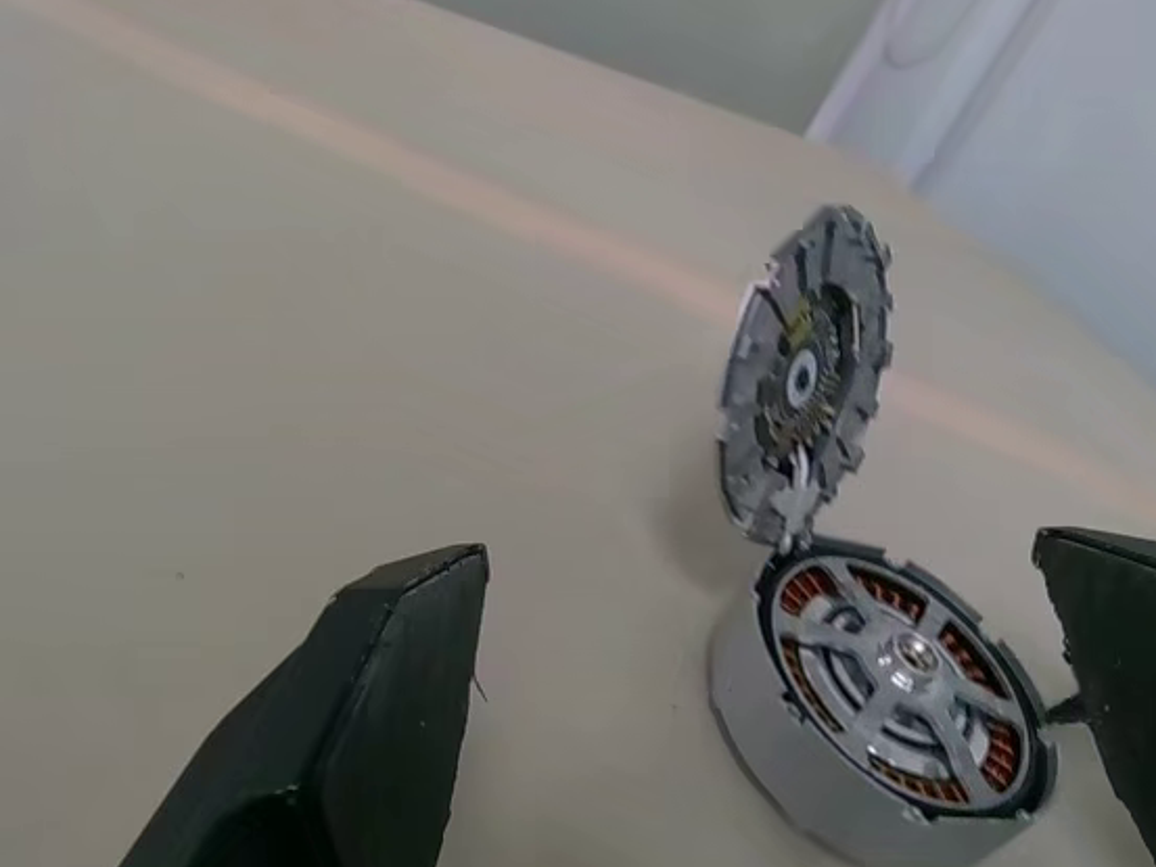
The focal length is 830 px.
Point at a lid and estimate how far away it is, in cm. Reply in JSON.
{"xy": [810, 354], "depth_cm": 18.9}
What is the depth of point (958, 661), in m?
0.19
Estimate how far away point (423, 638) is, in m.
0.08
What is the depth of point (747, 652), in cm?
17.0
